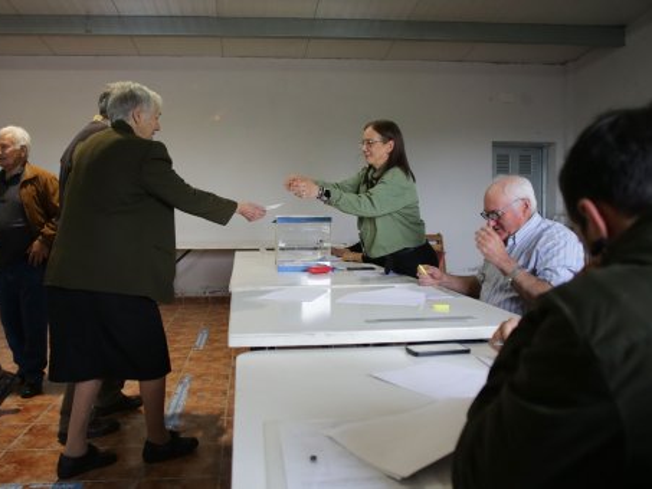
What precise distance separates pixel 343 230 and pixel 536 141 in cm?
251

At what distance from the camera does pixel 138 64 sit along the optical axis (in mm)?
5649

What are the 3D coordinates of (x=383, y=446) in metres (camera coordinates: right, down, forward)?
(0.08, 0.27, 0.72)

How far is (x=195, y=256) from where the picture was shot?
5958 mm

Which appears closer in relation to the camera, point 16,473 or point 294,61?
point 16,473

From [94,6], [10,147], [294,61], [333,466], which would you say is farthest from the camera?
[294,61]

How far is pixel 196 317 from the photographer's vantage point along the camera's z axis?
16.3ft

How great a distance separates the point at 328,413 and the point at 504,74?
6197mm

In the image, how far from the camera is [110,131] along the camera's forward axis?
1.76 metres

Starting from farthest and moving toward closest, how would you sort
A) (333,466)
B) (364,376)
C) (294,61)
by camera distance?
(294,61) > (364,376) > (333,466)

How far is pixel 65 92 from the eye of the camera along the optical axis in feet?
18.2

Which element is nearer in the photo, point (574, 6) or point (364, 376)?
point (364, 376)

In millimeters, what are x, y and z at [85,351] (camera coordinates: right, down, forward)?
(-806, 360, 1730)

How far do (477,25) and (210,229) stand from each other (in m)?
3.39

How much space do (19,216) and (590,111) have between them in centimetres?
566

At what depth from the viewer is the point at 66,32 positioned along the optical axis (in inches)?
183

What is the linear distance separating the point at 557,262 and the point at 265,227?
4351 mm

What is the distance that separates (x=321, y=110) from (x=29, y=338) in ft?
13.4

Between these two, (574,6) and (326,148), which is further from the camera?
(326,148)

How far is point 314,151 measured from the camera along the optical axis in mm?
5961

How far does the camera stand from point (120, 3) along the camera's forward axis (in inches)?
177

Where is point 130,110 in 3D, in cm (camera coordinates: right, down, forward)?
(-69, -47, 183)

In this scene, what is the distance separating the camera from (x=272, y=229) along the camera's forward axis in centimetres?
582
